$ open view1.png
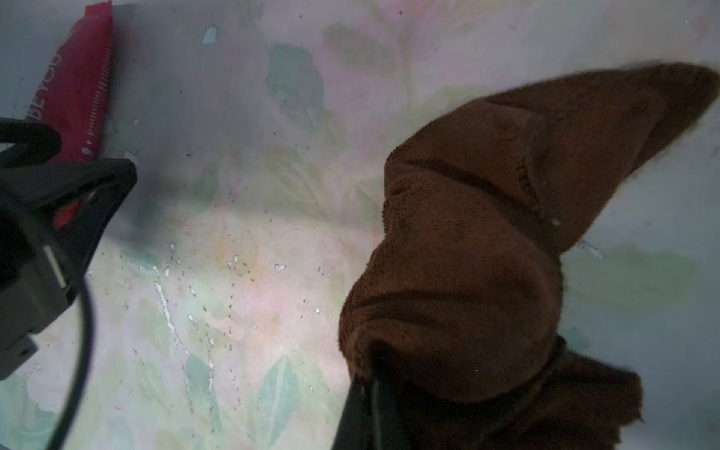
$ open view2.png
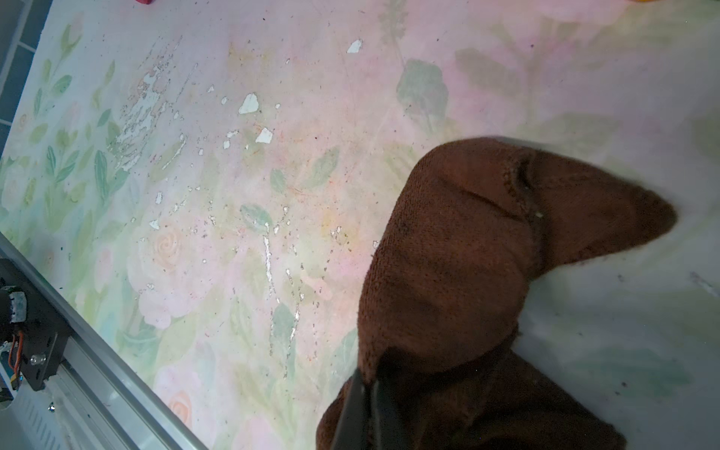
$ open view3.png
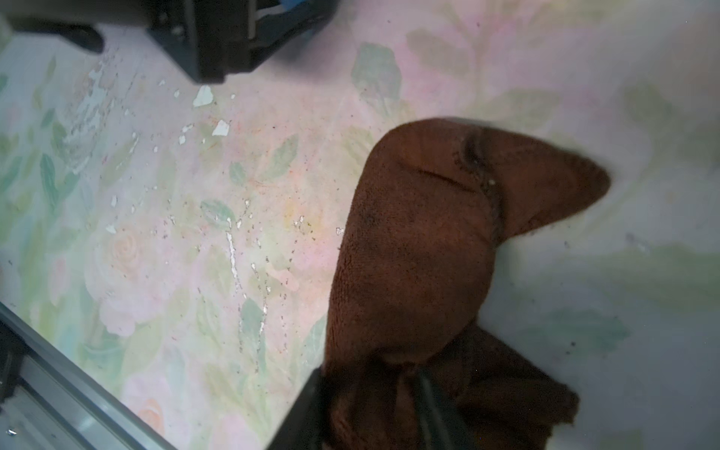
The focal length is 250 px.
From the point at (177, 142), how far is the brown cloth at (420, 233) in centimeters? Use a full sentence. Measured in 3D, the distance from the point at (177, 142) to the brown cloth at (420, 233) is 22.1 centimeters.
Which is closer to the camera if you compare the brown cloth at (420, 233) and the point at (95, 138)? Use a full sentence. Looking at the brown cloth at (420, 233) and the point at (95, 138), what sits nearer the lens is the brown cloth at (420, 233).
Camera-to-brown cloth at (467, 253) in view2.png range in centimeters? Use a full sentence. The depth at the brown cloth at (467, 253) in view2.png is 12.8 centimeters.
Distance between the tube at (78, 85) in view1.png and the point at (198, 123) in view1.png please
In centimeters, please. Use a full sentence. The real-world distance between the tube at (78, 85) in view1.png and the point at (198, 123) in view1.png is approximately 6.9 centimeters.
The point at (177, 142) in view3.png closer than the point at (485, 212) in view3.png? No.
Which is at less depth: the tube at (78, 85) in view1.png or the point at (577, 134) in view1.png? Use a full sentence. Between the tube at (78, 85) in view1.png and the point at (577, 134) in view1.png, the one closer to the camera is the point at (577, 134) in view1.png.
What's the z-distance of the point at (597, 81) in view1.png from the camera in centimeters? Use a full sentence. From where the picture was taken, the point at (597, 81) in view1.png is about 10.2 centimeters away.
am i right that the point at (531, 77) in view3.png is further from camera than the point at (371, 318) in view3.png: Yes.
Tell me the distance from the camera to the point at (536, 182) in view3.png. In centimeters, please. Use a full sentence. As far as I can tell, the point at (536, 182) in view3.png is 12.2 centimeters from the camera.
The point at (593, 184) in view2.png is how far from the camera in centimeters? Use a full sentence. The point at (593, 184) in view2.png lies at roughly 12.2 centimeters from the camera.
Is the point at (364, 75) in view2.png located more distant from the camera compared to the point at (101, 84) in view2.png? No.
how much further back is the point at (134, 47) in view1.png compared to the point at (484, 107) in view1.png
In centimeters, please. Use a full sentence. The additional distance from the camera to the point at (134, 47) in view1.png, beyond the point at (484, 107) in view1.png, is 5.9 centimeters.
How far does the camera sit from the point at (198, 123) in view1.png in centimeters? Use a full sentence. The distance between the lens and the point at (198, 123) in view1.png is 15.9 centimeters.
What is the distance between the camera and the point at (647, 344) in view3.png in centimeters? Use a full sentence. The depth of the point at (647, 344) in view3.png is 11.4 centimeters.
